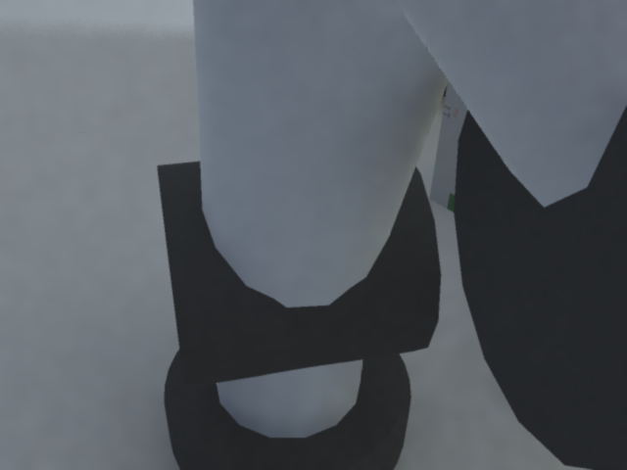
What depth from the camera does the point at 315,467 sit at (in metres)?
0.33

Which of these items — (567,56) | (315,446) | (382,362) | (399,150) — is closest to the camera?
(567,56)

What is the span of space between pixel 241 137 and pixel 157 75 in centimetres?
52.5

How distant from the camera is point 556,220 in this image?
153 millimetres

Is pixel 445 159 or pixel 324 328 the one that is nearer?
pixel 324 328

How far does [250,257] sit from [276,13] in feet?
0.36

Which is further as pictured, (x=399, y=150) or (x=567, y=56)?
(x=399, y=150)

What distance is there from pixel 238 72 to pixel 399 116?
0.04 meters

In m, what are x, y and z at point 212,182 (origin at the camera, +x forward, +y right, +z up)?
(0.239, -0.033, 0.017)

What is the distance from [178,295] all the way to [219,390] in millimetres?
99

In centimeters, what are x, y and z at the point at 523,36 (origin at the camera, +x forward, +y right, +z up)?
(12.6, 3.6, 3.4)

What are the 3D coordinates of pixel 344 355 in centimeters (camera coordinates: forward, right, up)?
(30.3, 1.3, -5.0)

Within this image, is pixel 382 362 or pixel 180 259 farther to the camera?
pixel 382 362

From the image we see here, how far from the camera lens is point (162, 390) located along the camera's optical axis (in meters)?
0.41

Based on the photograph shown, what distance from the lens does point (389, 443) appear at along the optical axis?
0.35 metres

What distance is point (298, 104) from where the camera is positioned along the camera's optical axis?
0.593 feet

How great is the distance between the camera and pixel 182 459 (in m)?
0.35

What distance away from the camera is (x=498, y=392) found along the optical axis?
0.41 m

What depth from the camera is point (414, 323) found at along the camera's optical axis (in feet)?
0.97

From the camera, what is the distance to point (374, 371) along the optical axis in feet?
1.24

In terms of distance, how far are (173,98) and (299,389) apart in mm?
409

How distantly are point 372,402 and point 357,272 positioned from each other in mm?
115

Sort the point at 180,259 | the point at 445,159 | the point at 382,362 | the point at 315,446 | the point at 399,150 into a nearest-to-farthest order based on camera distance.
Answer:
the point at 399,150 → the point at 180,259 → the point at 315,446 → the point at 382,362 → the point at 445,159
